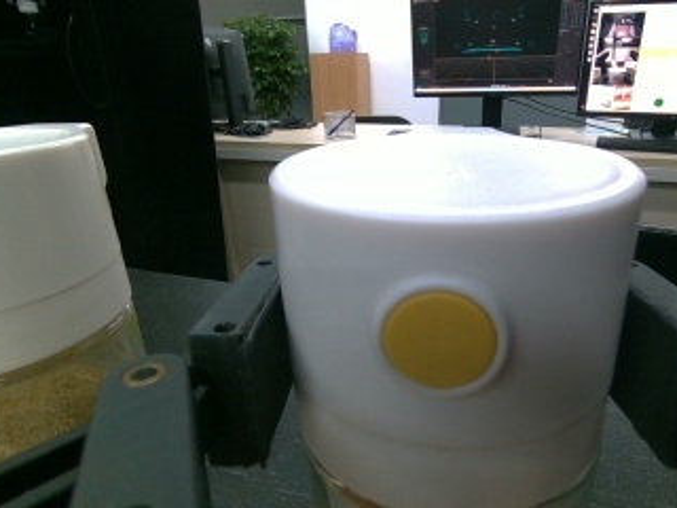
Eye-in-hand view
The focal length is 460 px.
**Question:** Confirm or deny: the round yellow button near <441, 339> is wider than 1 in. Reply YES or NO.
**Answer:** NO

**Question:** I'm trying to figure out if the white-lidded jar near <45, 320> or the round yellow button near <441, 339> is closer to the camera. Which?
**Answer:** round yellow button

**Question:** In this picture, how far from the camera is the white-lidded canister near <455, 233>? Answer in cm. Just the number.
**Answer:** 5.6

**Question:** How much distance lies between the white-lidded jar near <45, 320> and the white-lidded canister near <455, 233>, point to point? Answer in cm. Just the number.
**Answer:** 10.3

